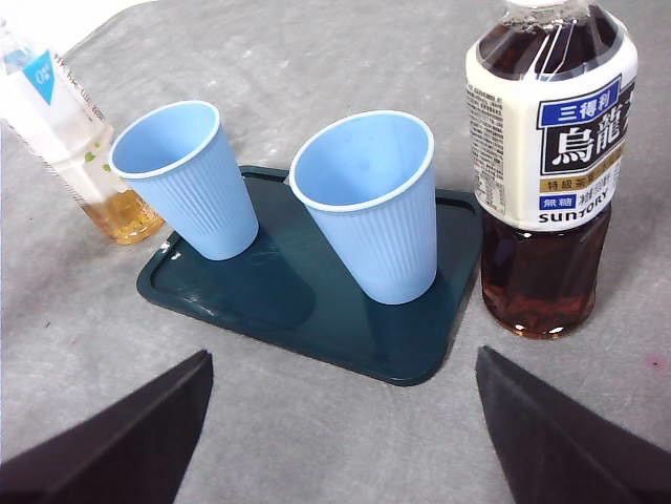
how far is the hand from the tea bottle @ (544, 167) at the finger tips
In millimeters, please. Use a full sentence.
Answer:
The distance from the fingertips to the tea bottle @ (544, 167) is 120 mm.
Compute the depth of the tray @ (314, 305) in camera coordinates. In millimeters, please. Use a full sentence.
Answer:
From the viewpoint of this photo, the tray @ (314, 305) is 338 mm away.
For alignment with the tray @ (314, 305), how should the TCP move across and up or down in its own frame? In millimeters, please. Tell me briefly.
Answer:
It's 22 mm left and 86 mm down.
